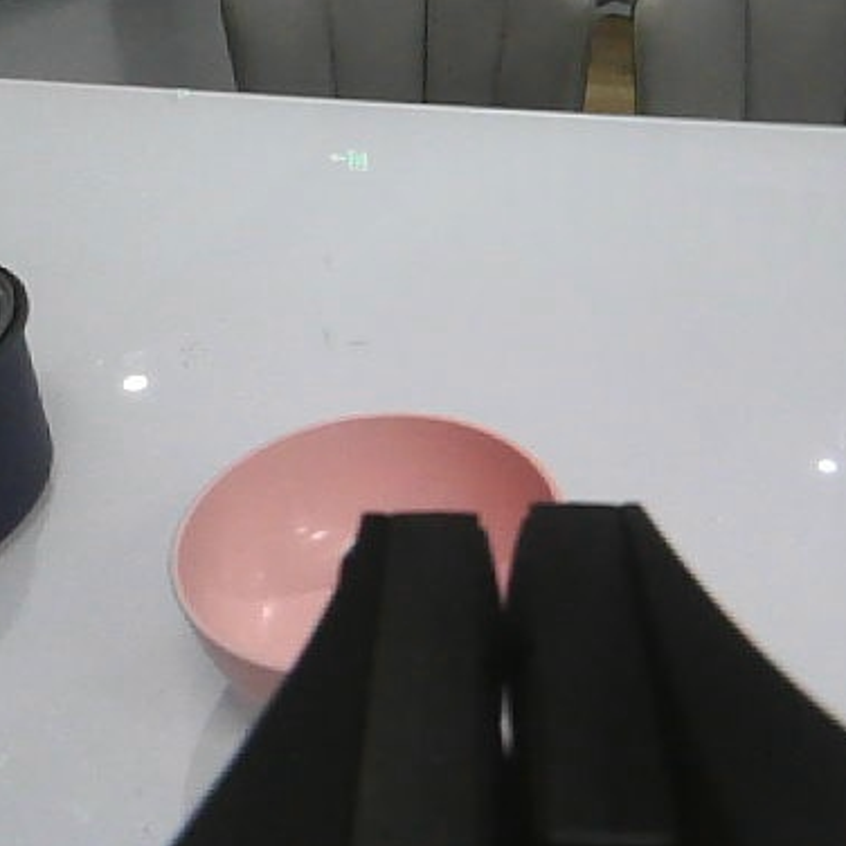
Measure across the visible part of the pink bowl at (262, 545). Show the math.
Physical size ≈ 13.0 cm
Opposite edges: (186, 609), (518, 449)
Size in the image = √((518 - 186)² + (609 - 449)²) = 369 px
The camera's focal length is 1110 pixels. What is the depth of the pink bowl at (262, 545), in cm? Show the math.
Depth = focal length × physical size / size in the image = 1110 × 13.0 / 369 = 39.1 cm
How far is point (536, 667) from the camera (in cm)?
8.6
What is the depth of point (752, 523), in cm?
46.5
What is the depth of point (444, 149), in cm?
87.2
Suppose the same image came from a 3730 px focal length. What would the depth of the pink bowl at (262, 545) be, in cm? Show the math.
Depth = focal length × physical size / size in the image = 3730 × 13.0 / 369 = 131.4 cm
